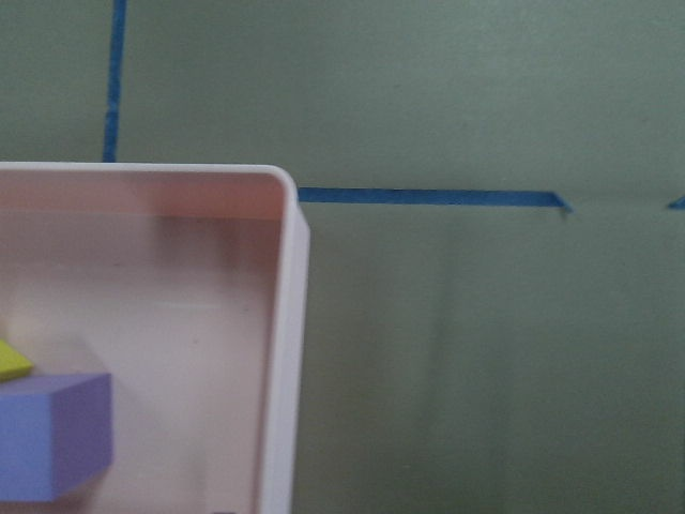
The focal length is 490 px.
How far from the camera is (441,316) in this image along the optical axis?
0.324 meters

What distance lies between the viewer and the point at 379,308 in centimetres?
32.8

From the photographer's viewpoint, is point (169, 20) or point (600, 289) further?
point (169, 20)

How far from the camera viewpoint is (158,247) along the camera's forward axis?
13.60 inches

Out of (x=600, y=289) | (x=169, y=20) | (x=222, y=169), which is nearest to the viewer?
(x=222, y=169)

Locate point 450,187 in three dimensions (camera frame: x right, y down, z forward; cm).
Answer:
(7.1, -4.5, 33.1)

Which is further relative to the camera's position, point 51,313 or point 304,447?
point 51,313

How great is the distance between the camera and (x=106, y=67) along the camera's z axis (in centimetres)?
36.3

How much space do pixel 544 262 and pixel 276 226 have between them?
17.8cm

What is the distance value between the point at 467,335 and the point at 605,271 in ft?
0.317

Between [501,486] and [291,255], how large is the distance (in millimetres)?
208

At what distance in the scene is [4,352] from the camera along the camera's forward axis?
1.114 ft

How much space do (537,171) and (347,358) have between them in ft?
0.575

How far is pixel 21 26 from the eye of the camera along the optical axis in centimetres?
37.3

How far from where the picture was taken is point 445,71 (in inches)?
13.28

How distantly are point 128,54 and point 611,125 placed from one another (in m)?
0.340

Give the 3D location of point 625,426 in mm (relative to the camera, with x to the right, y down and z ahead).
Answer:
(176, 107, 308)

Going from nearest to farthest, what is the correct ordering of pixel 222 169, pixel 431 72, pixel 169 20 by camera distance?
pixel 222 169, pixel 431 72, pixel 169 20

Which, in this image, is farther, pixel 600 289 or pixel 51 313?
pixel 51 313

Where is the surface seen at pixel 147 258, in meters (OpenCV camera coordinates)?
(-0.137, 0.002, 0.346)

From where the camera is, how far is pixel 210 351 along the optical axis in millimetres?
336

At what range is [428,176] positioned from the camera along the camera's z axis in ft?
1.091

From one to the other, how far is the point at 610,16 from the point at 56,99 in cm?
39.4
